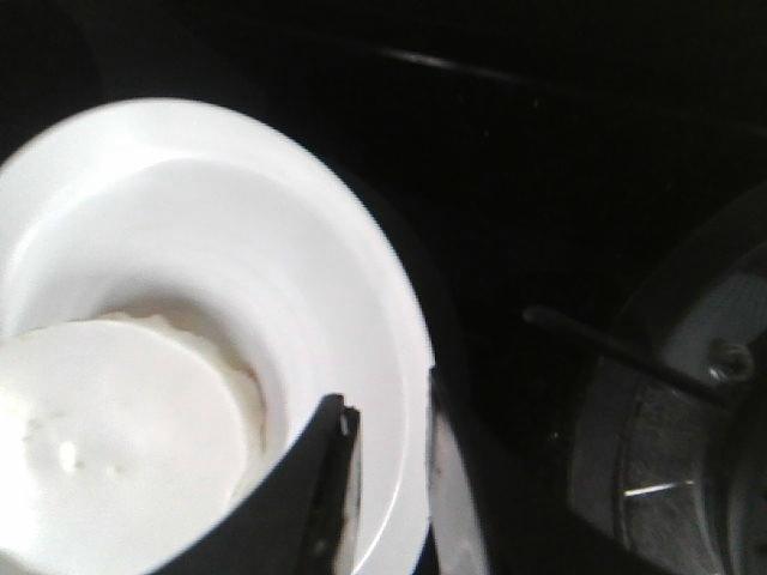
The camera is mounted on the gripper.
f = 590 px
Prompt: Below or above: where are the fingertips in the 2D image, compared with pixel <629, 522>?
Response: In the 2D image, the fingertips are above pixel <629, 522>.

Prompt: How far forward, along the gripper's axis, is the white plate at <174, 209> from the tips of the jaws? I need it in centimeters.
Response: Roughly 9.3 cm.

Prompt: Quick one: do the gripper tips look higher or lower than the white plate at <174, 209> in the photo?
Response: In the photo, the gripper tips appear lower than the white plate at <174, 209>.

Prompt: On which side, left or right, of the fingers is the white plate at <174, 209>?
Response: Left, I think.

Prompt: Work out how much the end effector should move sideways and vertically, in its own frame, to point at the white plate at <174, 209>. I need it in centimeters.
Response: Move 7.2 cm to the left and 2.2 cm up.

